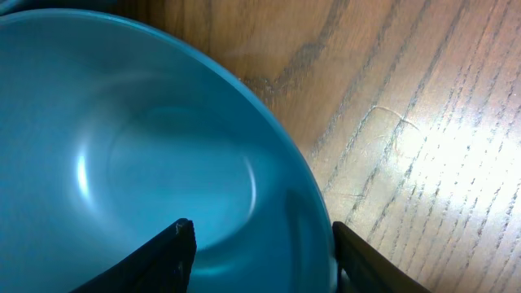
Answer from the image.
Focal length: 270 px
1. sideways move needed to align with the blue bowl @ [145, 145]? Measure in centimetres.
Close to 6.4 centimetres left.
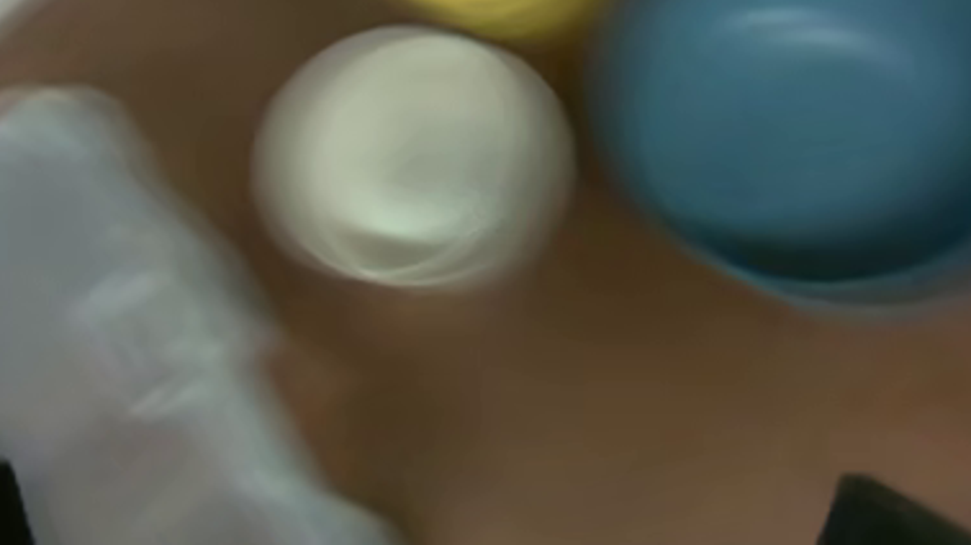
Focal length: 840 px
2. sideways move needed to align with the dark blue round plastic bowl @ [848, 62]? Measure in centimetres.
Close to 19.7 centimetres right.
